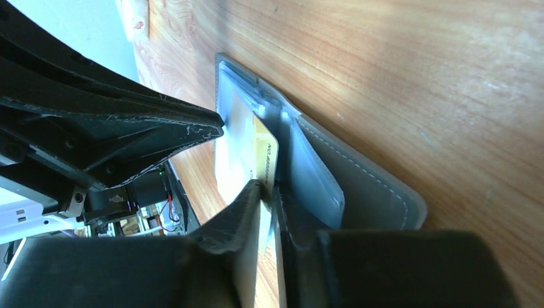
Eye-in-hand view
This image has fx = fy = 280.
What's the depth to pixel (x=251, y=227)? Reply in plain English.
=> The depth of pixel (x=251, y=227) is 9.1 centimetres.
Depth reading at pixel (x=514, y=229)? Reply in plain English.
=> Pixel (x=514, y=229) appears at a camera distance of 6.3 centimetres.
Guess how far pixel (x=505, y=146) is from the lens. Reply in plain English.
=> The camera sees pixel (x=505, y=146) at a depth of 6.0 centimetres.
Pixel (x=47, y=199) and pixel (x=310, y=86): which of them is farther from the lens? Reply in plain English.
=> Between pixel (x=47, y=199) and pixel (x=310, y=86), the more distant from the lens is pixel (x=47, y=199).
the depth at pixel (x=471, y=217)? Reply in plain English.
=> The scene depth at pixel (x=471, y=217) is 7.0 centimetres.
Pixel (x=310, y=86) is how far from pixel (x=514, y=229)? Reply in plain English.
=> Pixel (x=310, y=86) lies at a distance from pixel (x=514, y=229) of about 7.8 centimetres.
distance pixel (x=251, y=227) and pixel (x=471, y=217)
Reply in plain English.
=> Pixel (x=471, y=217) lies at a distance from pixel (x=251, y=227) of about 6.2 centimetres.
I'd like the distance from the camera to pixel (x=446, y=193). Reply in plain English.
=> Along the camera's viewing axis, pixel (x=446, y=193) is 7.4 centimetres out.
